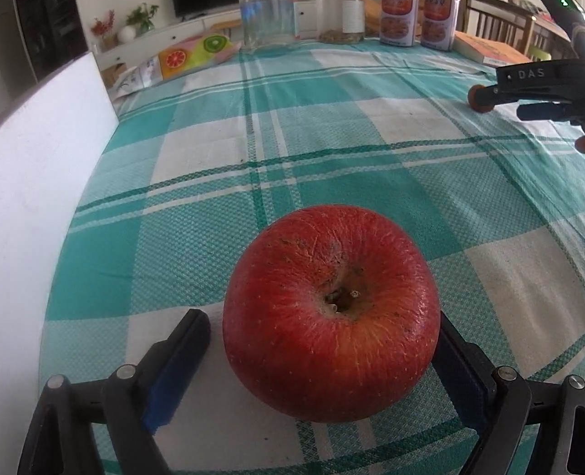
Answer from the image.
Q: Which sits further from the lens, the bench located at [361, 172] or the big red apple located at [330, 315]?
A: The bench.
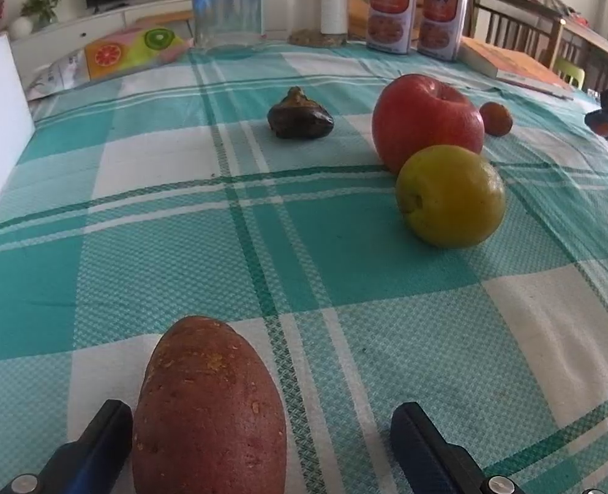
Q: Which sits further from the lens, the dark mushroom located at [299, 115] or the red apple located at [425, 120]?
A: The dark mushroom.
